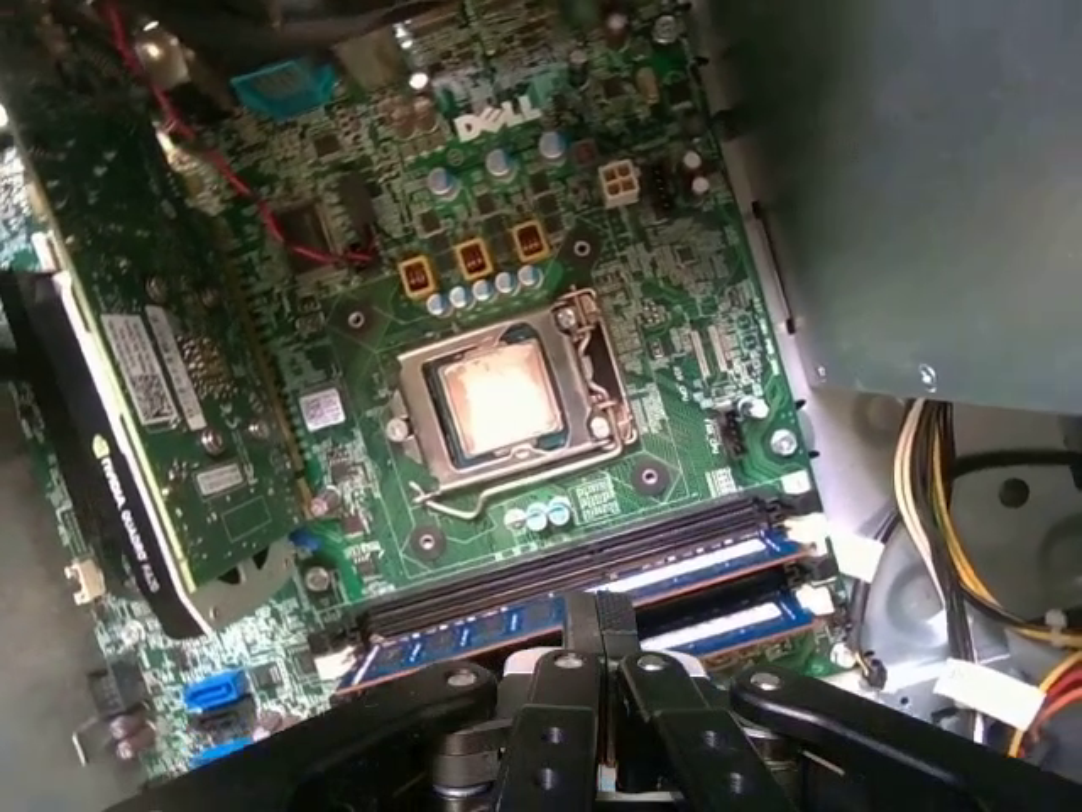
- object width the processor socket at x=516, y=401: 5 centimeters
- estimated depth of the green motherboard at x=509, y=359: 21 centimeters
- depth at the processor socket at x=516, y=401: 21 centimeters
